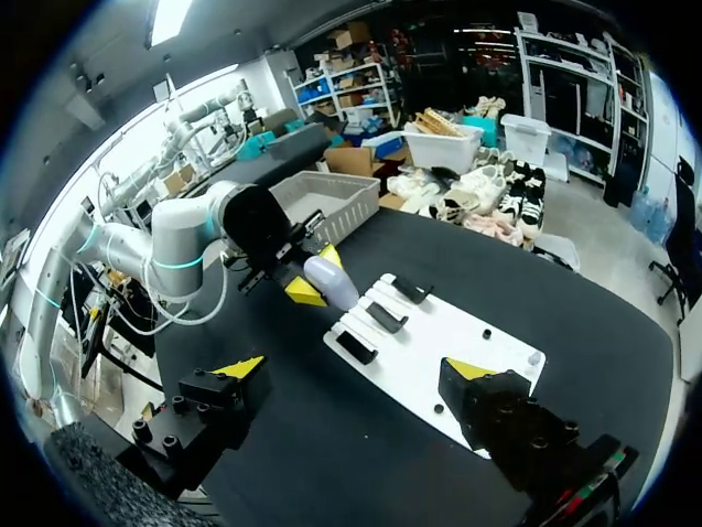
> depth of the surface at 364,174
1.548 m
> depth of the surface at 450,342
0.281 m
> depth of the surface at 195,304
0.513 m
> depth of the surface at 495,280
0.335 m
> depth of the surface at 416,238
0.461 m
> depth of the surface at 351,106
3.269 m
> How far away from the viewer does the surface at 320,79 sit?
3.237 m
